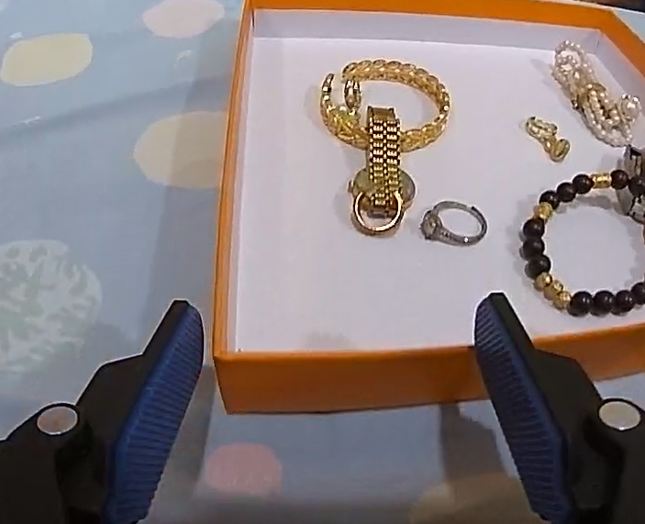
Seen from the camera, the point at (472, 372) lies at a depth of 13.9 centimetres.
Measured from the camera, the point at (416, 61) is 26.7 centimetres away.
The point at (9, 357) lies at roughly 15.2 centimetres from the camera.
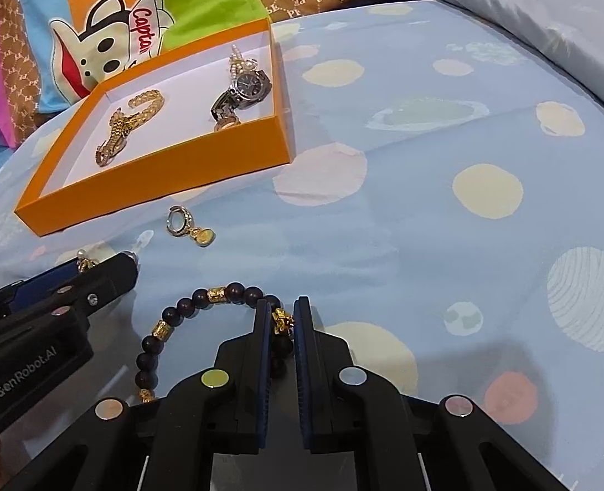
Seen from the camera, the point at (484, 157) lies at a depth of 15.3 centimetres.
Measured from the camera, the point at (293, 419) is 10.7 centimetres away.
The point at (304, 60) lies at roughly 26.5 centimetres from the camera.
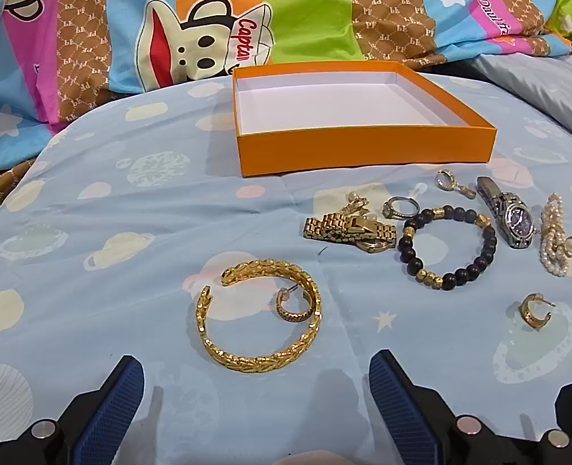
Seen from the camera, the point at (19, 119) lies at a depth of 43.8 centimetres.
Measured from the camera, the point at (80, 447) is 5.8 centimetres away.
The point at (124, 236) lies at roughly 20.2 centimetres from the camera.
